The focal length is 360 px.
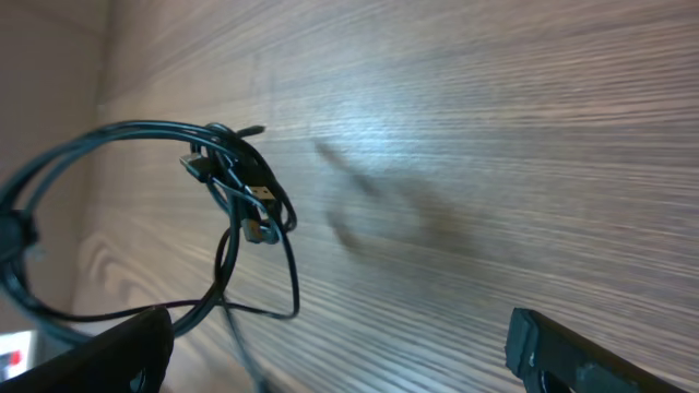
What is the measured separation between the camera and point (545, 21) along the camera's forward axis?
209 millimetres

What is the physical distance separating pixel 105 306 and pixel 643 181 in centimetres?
79.7

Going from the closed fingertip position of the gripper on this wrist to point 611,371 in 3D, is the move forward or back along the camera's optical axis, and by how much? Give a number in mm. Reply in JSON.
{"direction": "back", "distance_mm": 32}

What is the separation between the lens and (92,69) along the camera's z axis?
78.7 centimetres

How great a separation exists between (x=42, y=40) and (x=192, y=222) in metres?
0.61

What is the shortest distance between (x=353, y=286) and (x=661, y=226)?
0.20 m

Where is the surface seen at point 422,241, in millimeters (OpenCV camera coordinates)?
(53, 33, 248)

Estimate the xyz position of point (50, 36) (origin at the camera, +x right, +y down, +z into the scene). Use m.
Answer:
(-0.614, -0.330, 0.730)

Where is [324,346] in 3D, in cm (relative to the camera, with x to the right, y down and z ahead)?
(-1.8, 12.7, 29.7)

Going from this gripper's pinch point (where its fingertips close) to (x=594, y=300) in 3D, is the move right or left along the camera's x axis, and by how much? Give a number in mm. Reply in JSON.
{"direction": "right", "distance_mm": 129}

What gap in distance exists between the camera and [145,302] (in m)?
0.54

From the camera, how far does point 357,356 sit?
0.28m

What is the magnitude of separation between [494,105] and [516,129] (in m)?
0.02

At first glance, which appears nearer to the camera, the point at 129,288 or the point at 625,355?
the point at 625,355

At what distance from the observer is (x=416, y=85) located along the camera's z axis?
0.862 feet

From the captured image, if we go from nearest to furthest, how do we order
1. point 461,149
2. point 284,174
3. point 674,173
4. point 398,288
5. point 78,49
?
point 674,173, point 461,149, point 398,288, point 284,174, point 78,49

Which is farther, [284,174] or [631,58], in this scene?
[284,174]

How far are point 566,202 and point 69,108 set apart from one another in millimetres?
941

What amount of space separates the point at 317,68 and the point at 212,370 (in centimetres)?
35.3

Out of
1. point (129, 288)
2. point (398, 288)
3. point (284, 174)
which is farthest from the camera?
point (129, 288)

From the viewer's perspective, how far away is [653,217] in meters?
0.17

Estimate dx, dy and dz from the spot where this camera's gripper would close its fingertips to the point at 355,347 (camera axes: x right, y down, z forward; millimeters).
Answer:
(8, 85, 182)

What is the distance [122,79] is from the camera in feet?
2.31

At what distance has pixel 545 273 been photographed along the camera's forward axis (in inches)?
7.76

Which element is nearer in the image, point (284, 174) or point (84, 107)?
point (284, 174)

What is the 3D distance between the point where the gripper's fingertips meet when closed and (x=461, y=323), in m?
0.16

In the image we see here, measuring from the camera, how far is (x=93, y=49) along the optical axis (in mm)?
785
